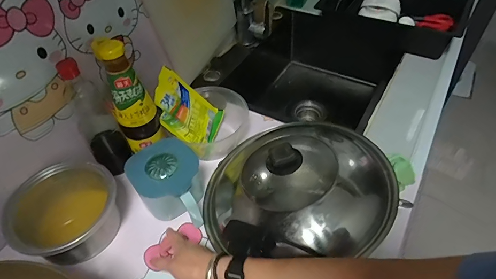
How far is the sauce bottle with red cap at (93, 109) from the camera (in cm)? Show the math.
Opposite edges: (63, 59), (122, 173)
Physical size ≈ 22.1 cm
Size in pixels = √((122 - 63)² + (173 - 59)²) = 128 px
Focal length ≈ 330 px
Depth = focal length · physical size / size in pixels = 330 · 22.1 / 128 = 57.0 cm
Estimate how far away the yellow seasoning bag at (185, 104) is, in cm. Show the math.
Opposite edges: (155, 89), (215, 137)
Physical size ≈ 15.2 cm
Size in pixels = √((215 - 155)² + (137 - 89)²) = 77 px
Depth = focal length · physical size / size in pixels = 330 · 15.2 / 77 = 65.1 cm
